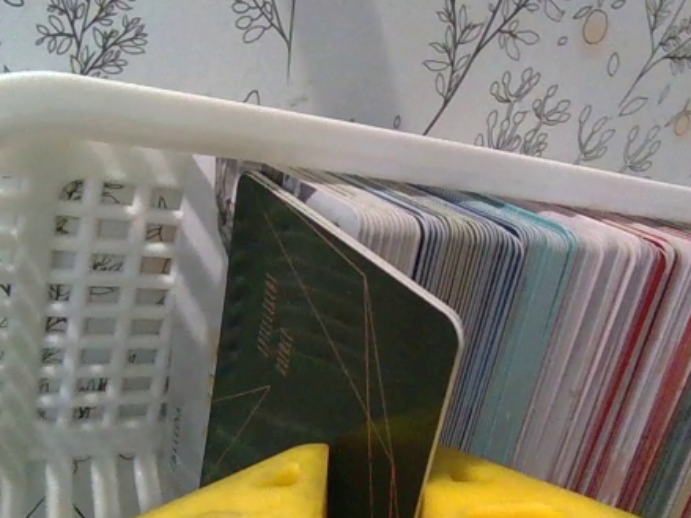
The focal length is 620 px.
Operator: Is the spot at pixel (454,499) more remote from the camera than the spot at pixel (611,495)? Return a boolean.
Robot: False
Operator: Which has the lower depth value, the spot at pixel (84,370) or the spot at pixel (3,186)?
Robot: The spot at pixel (3,186).
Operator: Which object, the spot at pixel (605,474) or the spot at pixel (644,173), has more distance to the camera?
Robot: The spot at pixel (644,173).
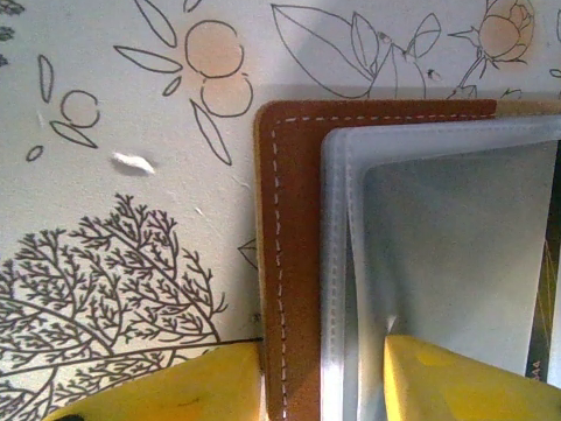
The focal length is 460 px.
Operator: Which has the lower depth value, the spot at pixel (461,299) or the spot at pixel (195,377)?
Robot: The spot at pixel (195,377).
